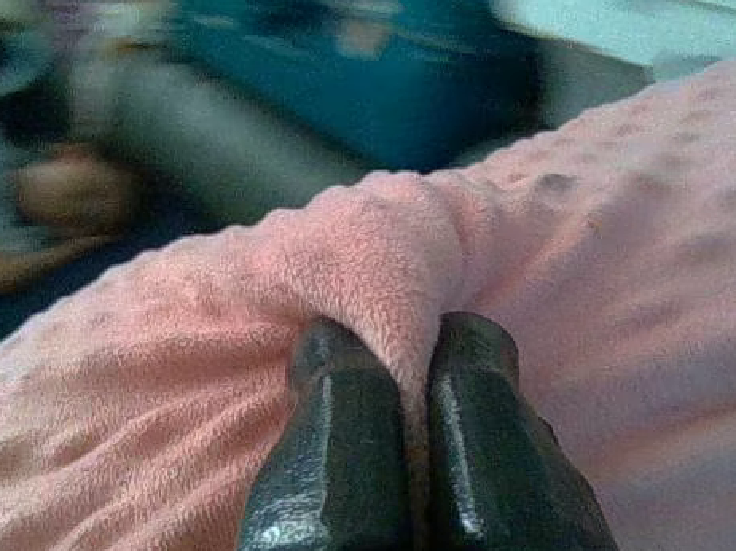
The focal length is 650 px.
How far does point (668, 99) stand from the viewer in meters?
0.209

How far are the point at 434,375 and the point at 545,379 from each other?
3.7 cm

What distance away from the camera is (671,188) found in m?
0.143

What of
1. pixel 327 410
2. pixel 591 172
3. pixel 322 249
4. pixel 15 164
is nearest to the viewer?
pixel 327 410

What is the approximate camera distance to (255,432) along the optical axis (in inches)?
3.95

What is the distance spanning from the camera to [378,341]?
81 millimetres

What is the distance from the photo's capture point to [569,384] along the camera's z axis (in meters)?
0.106

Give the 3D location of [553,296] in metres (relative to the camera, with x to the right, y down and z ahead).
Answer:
(0.033, 0.004, 0.117)

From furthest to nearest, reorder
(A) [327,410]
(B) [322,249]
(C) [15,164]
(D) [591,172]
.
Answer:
(C) [15,164] → (D) [591,172] → (B) [322,249] → (A) [327,410]

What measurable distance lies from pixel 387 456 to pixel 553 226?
7.9 cm

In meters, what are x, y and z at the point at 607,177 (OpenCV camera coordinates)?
(0.053, -0.022, 0.147)

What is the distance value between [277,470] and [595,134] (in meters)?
0.156

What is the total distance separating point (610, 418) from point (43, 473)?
9.6 centimetres

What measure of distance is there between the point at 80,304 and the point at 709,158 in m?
0.153

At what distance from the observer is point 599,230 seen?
0.418ft

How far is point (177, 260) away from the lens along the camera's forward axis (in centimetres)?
14.7

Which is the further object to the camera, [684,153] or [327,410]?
[684,153]

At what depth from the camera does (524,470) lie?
0.201ft

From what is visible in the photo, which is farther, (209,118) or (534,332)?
(209,118)

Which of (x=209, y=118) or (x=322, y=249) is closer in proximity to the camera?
(x=322, y=249)

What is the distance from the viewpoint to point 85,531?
92 mm

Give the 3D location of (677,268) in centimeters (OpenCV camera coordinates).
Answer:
(5.7, -0.1, 12.1)

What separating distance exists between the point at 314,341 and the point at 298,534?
3.4 centimetres
